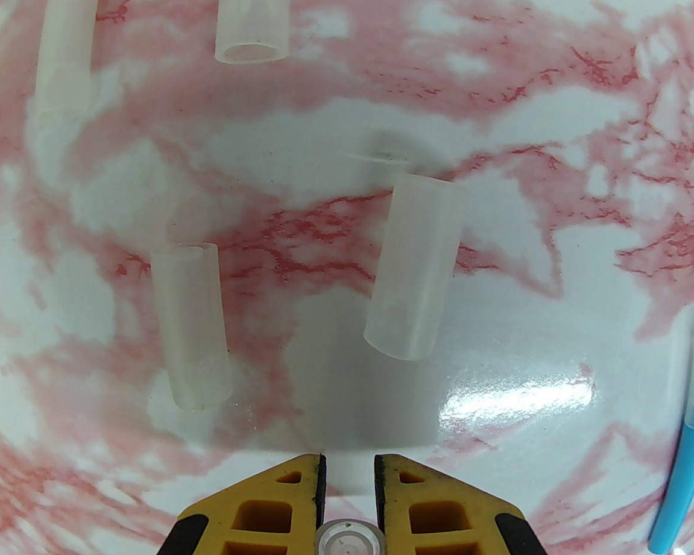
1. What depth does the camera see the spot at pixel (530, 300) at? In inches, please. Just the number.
3.6
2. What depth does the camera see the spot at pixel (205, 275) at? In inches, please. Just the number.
3.3
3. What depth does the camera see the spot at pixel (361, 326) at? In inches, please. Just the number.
3.6
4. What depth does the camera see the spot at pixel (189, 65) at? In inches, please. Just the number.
3.1
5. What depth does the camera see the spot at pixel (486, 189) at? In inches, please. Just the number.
3.3
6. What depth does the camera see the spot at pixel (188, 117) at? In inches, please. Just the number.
3.2
